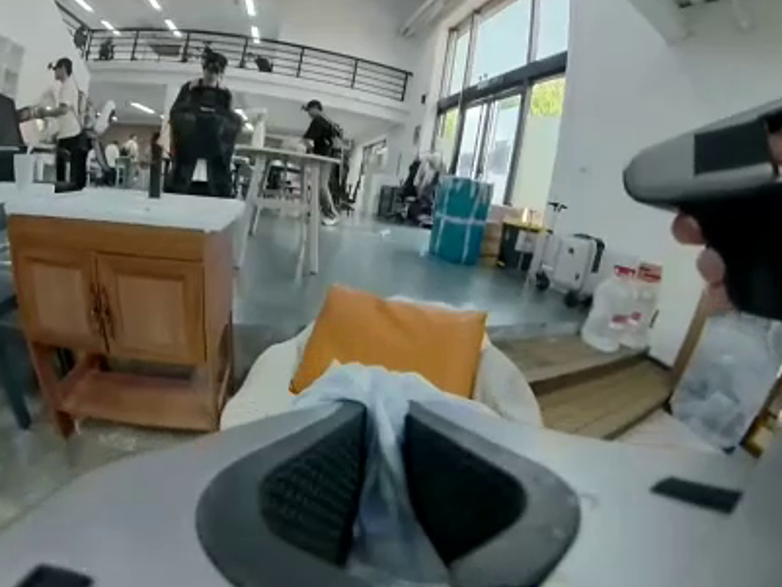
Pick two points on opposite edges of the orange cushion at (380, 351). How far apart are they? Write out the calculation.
True size ~ 50.8 cm
Edge pixels: (309, 338), (474, 368)
Apparent size = sqrt((474 - 309)**2 + (368 - 338)**2) = 168 px
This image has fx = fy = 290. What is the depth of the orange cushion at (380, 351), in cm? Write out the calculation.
Distance = focal length * true size / apparent size = 290 * 50.8 / 168 = 87.7 cm
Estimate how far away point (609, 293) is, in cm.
161.6
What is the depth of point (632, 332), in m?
1.672
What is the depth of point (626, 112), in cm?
211.1
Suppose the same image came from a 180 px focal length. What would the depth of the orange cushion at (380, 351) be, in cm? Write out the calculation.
Distance = focal length * true size / apparent size = 180 * 50.8 / 168 = 54.4 cm
